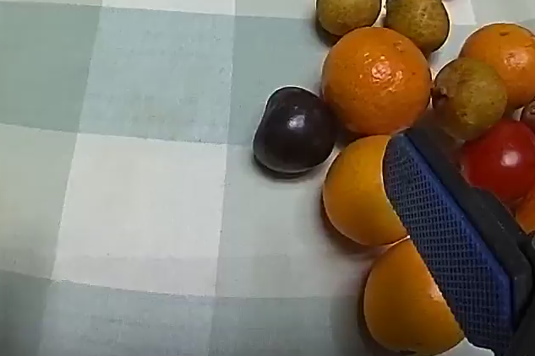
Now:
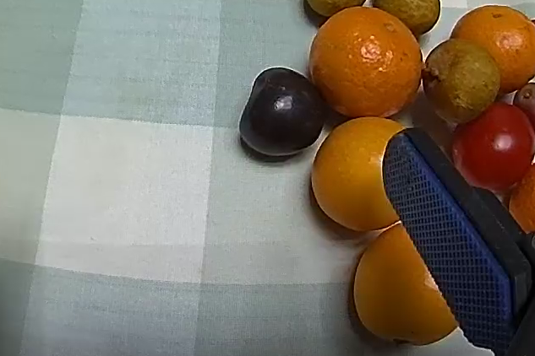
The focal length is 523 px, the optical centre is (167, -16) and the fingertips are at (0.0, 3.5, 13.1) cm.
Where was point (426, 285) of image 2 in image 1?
[432, 295]
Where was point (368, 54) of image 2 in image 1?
[379, 74]
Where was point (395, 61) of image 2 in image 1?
[405, 80]
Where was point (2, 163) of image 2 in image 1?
[16, 178]
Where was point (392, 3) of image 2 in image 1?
[402, 22]
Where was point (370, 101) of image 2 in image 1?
[380, 119]
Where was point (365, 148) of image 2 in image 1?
[375, 167]
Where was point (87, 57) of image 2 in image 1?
[102, 76]
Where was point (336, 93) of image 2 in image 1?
[347, 111]
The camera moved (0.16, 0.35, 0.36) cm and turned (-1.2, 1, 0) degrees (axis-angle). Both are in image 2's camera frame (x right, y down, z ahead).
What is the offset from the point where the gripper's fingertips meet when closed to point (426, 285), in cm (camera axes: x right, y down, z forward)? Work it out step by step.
Match in image 1: (432, 295)
Lens distortion: too large to triangulate
Estimated depth ~ 11.0 cm
Right of the camera ~ 6.9 cm
Down from the camera ~ 8.1 cm
Offset = (right, down, depth) - fingertips = (6.9, 8.1, 11.0) - (0.0, 3.5, 13.1) = (6.9, 4.6, -2.1) cm
Would the fingertips close on that exact spot? no
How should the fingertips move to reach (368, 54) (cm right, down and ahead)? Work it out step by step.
Match in image 1: (379, 74)
Lens distortion: too large to triangulate
Estimated depth ~ 15.2 cm
Right of the camera ~ 6.2 cm
Down from the camera ~ 2.2 cm
Offset = (right, down, depth) - fingertips = (6.2, 2.2, 15.2) - (0.0, 3.5, 13.1) = (6.2, -1.3, 2.1) cm
Would the fingertips close on that exact spot? no
